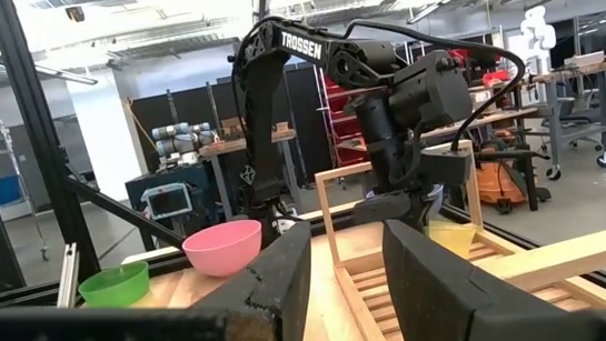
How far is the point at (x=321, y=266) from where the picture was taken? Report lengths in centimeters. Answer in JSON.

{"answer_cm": 63}

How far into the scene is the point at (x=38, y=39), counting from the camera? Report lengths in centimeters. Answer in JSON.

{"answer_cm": 392}

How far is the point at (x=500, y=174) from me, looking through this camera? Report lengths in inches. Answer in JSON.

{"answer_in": 111}

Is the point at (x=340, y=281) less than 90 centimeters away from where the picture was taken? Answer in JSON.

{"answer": true}

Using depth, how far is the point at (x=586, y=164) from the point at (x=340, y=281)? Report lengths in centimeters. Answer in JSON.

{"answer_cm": 409}

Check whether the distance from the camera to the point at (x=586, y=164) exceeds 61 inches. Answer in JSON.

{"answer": true}

